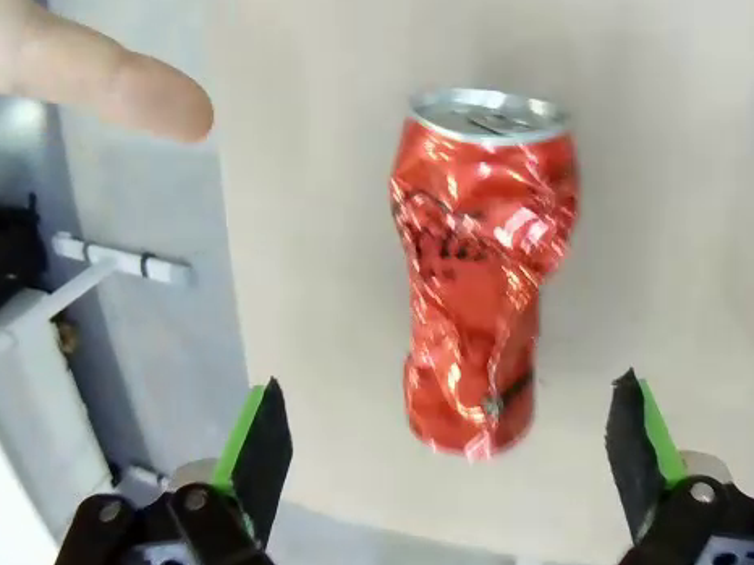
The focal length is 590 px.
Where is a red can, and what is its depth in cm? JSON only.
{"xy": [486, 279], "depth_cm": 17.4}
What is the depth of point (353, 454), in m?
0.289
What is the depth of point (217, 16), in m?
0.205
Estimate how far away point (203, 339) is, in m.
1.624
